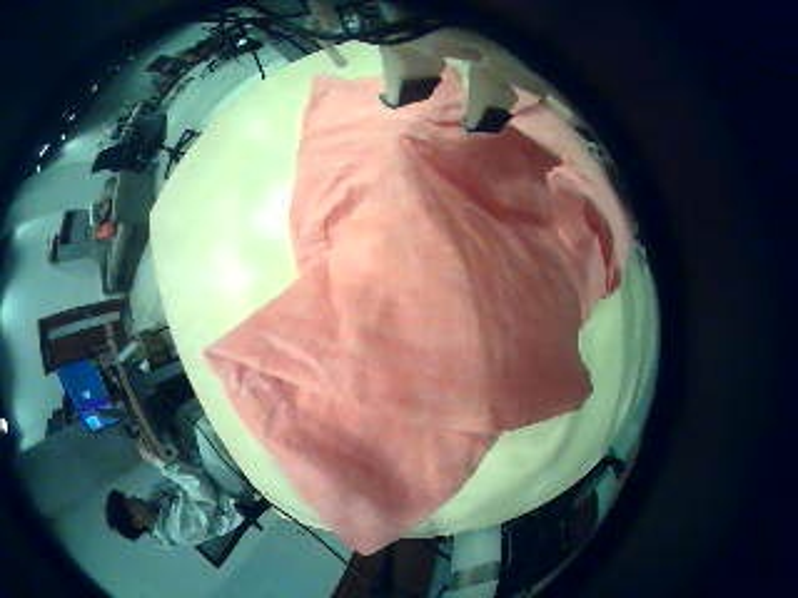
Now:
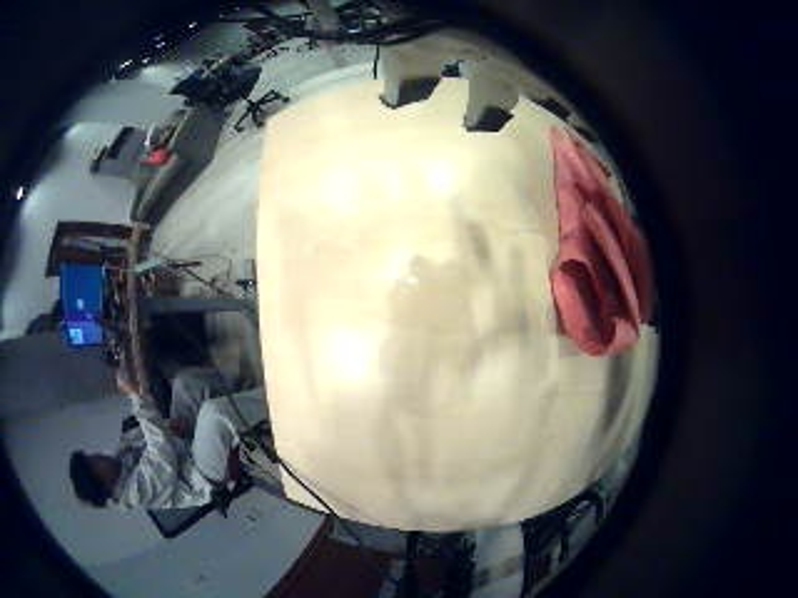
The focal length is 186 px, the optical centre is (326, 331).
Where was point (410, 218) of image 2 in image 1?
[240, 309]
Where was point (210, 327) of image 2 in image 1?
hidden
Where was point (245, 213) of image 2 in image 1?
hidden
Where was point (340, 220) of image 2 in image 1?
[205, 321]
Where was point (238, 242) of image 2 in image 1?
hidden
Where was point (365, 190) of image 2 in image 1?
[209, 289]
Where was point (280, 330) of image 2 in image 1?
[211, 407]
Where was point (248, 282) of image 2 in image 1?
hidden
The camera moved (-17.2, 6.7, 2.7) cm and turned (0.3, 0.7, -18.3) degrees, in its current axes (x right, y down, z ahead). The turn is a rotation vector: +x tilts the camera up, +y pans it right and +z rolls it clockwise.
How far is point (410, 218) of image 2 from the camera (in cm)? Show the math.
Same point in image 1: (240, 309)
Lens distortion: too large to triangulate
Estimated depth ≈ 16.6 cm
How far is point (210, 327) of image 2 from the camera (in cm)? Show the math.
Same point in image 1: hidden, so can't triangulate
Estimated depth ≈ 148.8 cm
